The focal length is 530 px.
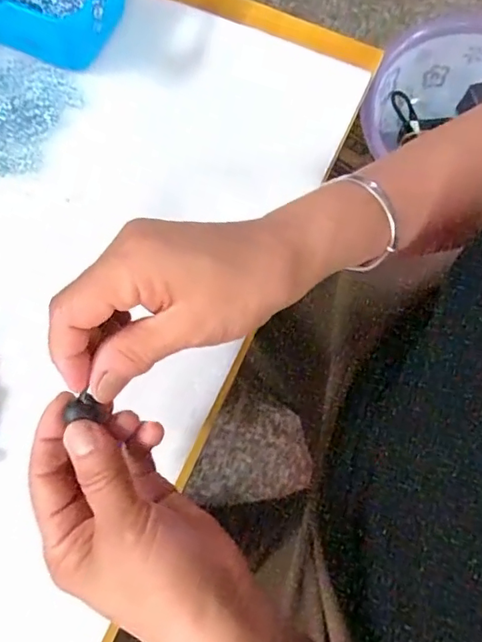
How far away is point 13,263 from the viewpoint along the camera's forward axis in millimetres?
369

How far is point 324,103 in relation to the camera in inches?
16.20

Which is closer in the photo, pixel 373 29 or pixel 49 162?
pixel 49 162

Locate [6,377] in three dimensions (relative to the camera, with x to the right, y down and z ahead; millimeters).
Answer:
(-154, 36, 344)

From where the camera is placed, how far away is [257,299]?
0.236m

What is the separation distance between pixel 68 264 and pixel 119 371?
16.5 centimetres

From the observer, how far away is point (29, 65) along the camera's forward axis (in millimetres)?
402

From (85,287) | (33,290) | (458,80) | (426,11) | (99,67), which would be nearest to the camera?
(85,287)

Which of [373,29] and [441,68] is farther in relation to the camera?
[373,29]

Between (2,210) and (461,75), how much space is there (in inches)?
25.93

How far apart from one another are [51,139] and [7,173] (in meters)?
0.041

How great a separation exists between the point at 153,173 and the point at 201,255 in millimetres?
198

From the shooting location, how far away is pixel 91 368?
0.238m

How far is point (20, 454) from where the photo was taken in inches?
13.35

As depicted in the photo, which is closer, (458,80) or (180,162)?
(180,162)

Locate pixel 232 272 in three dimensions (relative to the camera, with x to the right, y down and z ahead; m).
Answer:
(-0.004, -0.021, 0.229)

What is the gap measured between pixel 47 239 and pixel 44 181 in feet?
0.144

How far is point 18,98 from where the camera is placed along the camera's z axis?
0.390m

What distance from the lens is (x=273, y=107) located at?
41.7 cm

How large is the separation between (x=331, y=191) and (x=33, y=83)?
0.266 m

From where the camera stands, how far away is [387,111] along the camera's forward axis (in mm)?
736

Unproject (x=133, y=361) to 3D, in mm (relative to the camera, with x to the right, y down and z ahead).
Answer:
(-49, 18, 238)

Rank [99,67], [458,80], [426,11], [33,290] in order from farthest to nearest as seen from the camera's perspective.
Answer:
[426,11]
[458,80]
[99,67]
[33,290]
